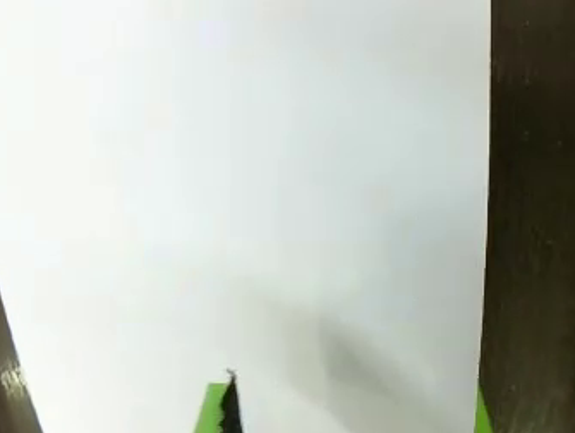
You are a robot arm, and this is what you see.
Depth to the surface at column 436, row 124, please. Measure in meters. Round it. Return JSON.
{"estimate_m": 0.17}

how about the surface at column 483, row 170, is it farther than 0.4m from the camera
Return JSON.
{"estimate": false}

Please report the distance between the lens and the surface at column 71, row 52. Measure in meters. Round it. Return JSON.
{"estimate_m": 0.19}

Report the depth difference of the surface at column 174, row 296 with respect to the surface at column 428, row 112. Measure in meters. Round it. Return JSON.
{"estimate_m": 0.04}

